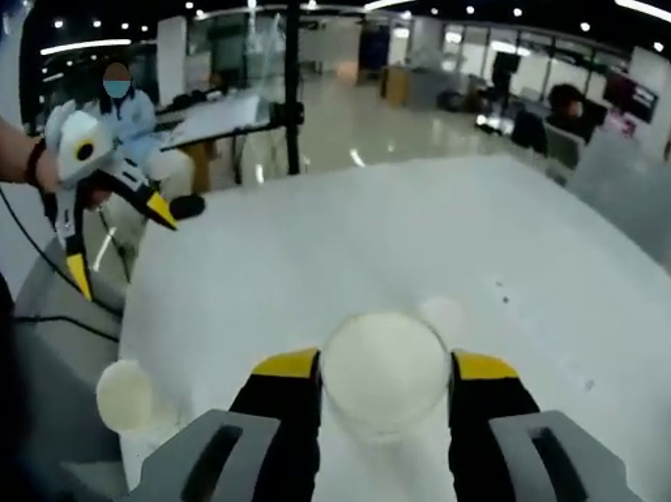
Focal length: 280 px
(1) Can the camera see the white paper cup right now?
Solution: Yes
(2) Does the spot at (x=357, y=309) or the spot at (x=454, y=128) sit farther from the camera?
Solution: spot at (x=454, y=128)
(3) Estimate depth: the white table near (x=473, y=254). Measure in cm. Leave out the unit.
Solution: 44.9
(4) the depth at the spot at (x=341, y=467), in cm? Leave out the unit.
Solution: 21.6
